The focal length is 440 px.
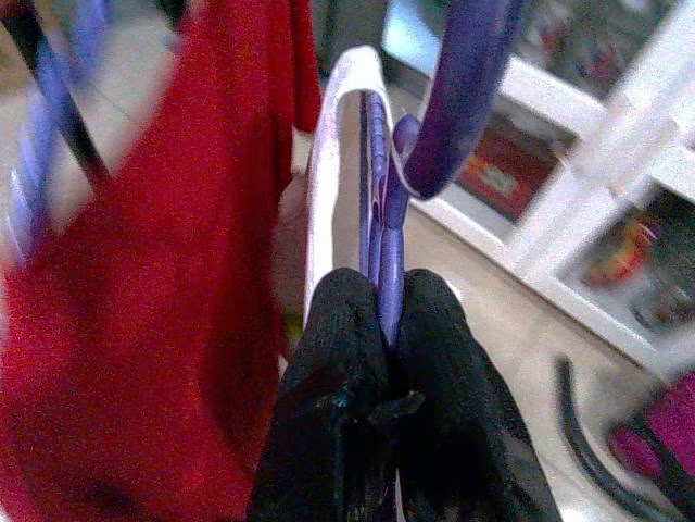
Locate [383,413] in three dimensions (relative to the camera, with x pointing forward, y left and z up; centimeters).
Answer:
(6.1, -0.5, -2.2)

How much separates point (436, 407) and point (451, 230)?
101.0cm

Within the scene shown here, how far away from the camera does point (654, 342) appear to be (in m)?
0.889

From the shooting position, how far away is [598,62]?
723mm

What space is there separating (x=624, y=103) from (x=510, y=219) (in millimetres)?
412

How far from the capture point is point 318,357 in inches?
2.62

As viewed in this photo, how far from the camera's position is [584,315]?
37.08 inches

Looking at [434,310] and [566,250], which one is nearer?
[434,310]

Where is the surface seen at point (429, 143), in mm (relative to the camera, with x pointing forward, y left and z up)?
(59, -11, 15)

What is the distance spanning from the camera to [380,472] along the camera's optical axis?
0.200 ft

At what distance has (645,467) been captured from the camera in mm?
787

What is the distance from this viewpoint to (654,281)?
88.2 centimetres

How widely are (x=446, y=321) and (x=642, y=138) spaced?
75.1 centimetres

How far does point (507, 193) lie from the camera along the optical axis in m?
1.033

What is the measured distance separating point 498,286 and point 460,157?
3.383 feet

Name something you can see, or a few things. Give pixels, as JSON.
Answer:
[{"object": "purple hanger", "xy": [382, 218]}]

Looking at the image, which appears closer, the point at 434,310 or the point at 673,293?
the point at 434,310
